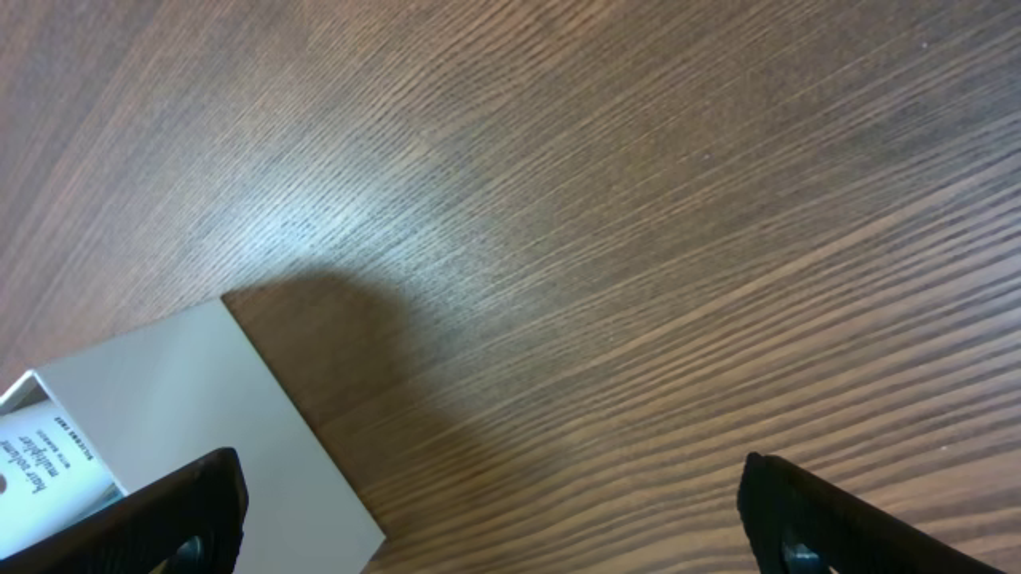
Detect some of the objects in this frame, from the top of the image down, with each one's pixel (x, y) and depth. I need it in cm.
- white box: [149, 402], 25.2 cm
- white bottle: [50, 477], 22.2 cm

